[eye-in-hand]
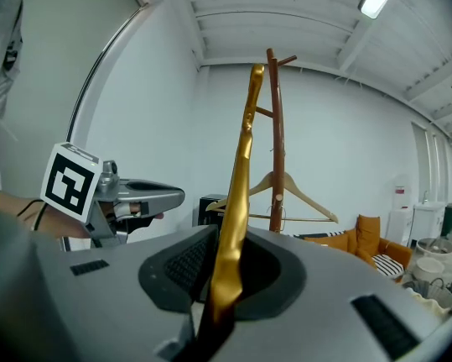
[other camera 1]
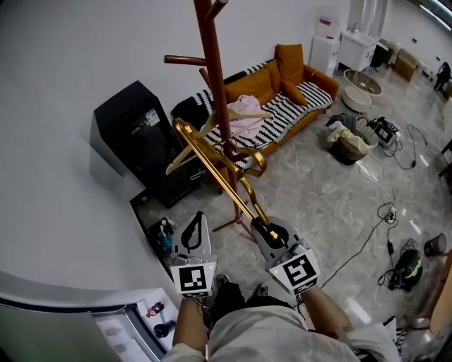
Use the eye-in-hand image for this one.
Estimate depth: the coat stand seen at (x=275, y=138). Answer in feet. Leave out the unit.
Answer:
1.1
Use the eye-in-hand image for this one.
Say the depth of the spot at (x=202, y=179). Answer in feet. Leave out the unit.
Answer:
4.6
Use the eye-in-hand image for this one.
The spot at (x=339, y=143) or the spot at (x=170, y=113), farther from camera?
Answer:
spot at (x=339, y=143)
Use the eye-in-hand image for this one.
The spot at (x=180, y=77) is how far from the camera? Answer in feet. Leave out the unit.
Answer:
3.3
